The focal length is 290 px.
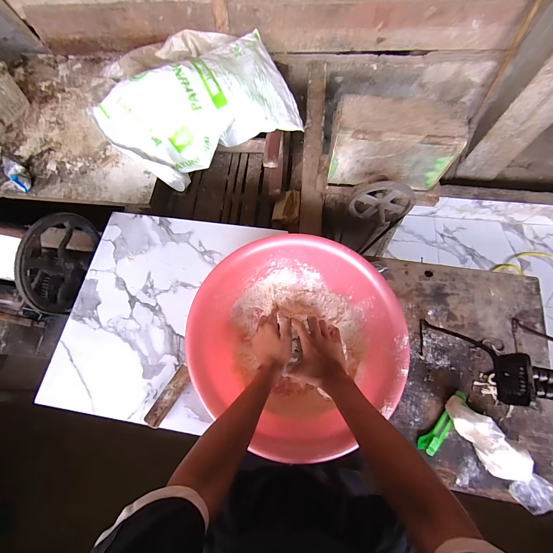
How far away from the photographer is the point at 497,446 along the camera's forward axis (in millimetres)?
520

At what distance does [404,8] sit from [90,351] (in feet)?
5.485

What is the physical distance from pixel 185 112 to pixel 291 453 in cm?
107.4

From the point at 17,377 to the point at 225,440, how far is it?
3.791 feet

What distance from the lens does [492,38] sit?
127.2 centimetres

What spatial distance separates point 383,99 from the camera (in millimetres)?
827

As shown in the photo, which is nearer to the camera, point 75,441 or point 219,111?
point 219,111

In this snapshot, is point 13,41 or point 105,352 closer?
point 105,352

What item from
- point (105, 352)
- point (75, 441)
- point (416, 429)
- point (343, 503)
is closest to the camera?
point (343, 503)

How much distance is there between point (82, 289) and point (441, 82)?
67.85 inches

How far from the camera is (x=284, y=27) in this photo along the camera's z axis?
1.271 metres

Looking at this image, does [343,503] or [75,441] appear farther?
[75,441]

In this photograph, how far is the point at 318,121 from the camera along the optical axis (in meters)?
1.177

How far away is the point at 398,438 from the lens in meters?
0.401

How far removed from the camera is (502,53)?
129.1cm

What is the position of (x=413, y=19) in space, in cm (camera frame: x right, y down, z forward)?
(57.5, -107.9, 122.3)

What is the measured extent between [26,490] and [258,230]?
143.4 cm

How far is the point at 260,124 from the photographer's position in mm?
1058

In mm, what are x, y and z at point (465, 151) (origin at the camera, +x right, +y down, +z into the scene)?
(1034, -684, 1588)

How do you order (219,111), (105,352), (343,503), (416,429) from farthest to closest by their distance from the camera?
(219,111) → (105,352) → (416,429) → (343,503)

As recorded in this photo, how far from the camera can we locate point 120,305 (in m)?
0.705

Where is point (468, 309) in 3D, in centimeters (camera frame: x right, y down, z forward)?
(44.9, 7.8, 68.0)

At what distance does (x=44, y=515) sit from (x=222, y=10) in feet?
7.106
